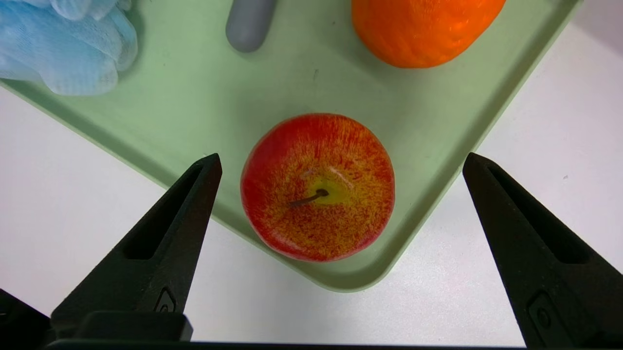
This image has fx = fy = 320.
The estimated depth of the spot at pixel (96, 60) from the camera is 167 millimetres.
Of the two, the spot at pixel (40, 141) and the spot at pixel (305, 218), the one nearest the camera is the spot at pixel (305, 218).
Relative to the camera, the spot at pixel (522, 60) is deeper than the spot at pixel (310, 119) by 51 millimetres.
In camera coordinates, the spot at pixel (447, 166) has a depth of 203 millimetres.
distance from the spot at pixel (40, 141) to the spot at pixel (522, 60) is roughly 322 millimetres
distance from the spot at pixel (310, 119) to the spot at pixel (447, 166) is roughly 109 millimetres
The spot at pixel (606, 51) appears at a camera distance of 192 millimetres.
